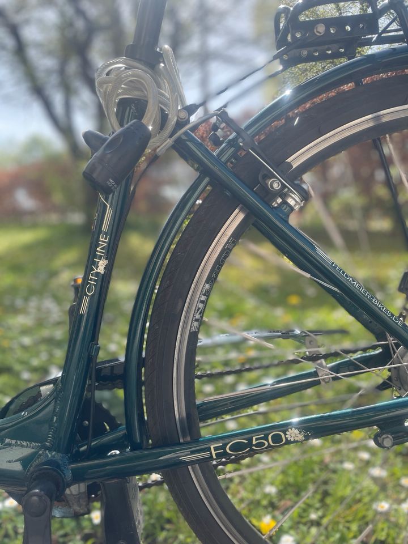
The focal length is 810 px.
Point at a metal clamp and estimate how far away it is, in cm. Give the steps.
Location: (319, 362)
Edge pixels: (307, 336), (328, 383)
Size in the image = √((328 − 307)² + (383 − 336)²) = 51 px
True size ≈ 6.4 cm
Depth = focal length × true size / size in the image = 810 × 6.4 / 51 = 101.6 cm
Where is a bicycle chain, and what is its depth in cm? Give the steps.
Location: (285, 362)
Edge pixels: (195, 377), (380, 345)
Size in the image = √((380 − 195)² + (377 − 345)²) = 188 px
True size ≈ 25.0 cm
Depth = focal length × true size / size in the image = 810 × 25.0 / 188 = 107.7 cm
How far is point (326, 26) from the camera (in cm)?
92.4
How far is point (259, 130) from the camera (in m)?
0.937
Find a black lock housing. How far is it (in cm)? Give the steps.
Location: (117, 157)
Edge pixels: (92, 186), (144, 124)
Size in the image = √((144 − 92)² + (186 − 124)²) = 81 px
True size ≈ 9.1 cm
Depth = focal length × true size / size in the image = 810 × 9.1 / 81 = 91.0 cm
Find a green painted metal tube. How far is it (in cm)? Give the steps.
Location: (284, 386)
Edge pixels: (199, 413), (384, 355)
Size in the image = √((384 − 199)² + (413 − 355)²) = 194 px
True size ≈ 25.2 cm
Depth = focal length × true size / size in the image = 810 × 25.2 / 194 = 105.2 cm
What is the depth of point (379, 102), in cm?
92.5
